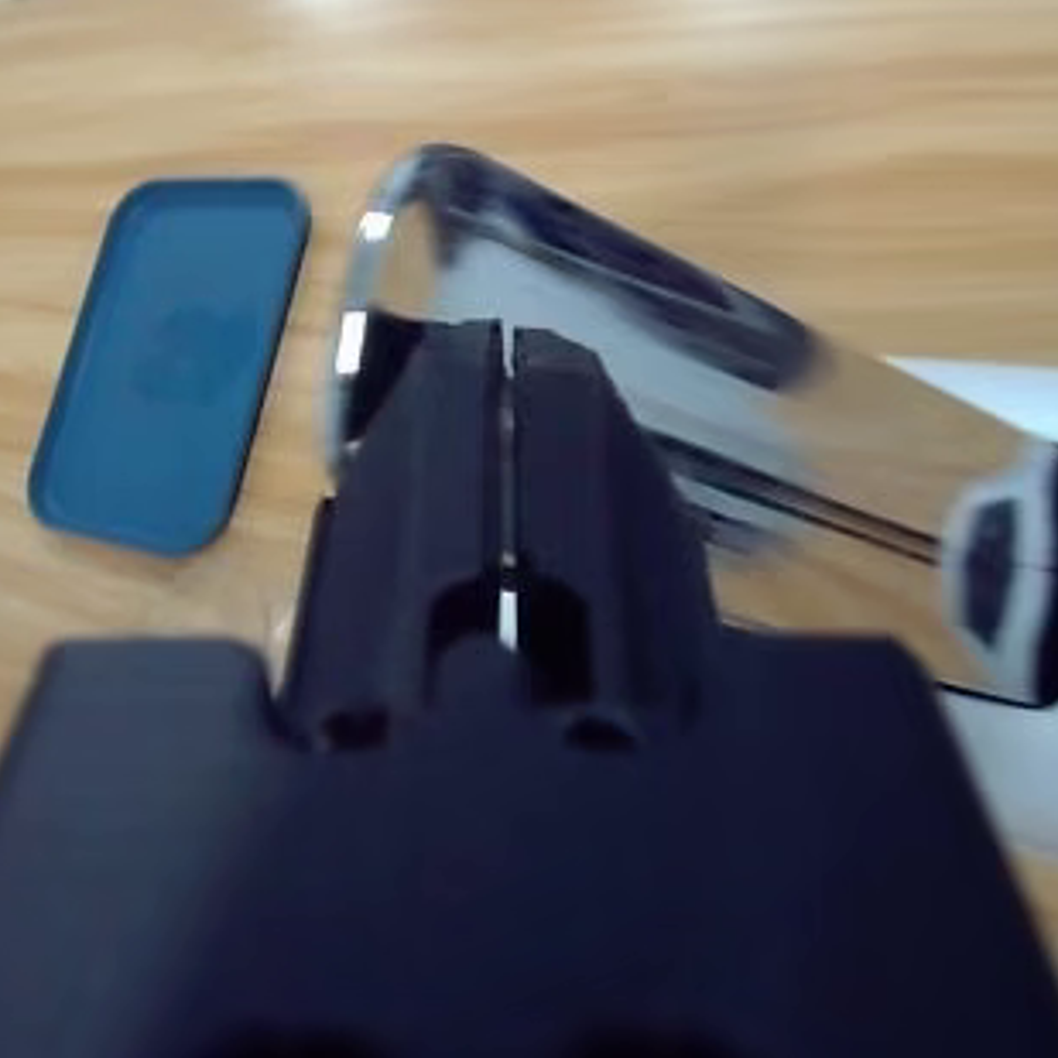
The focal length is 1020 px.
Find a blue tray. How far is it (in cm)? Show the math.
Pixel: (193, 282)
Edge pixels: (116, 542), (219, 183)
Size in the image = √((219 - 116)² + (542 - 183)²) = 373 px
True size ≈ 23.1 cm
Distance = focal length · true size / size in the image = 1020 · 23.1 / 373 = 63.2 cm
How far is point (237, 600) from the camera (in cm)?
55.0
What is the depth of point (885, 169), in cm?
44.8
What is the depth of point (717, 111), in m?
0.495
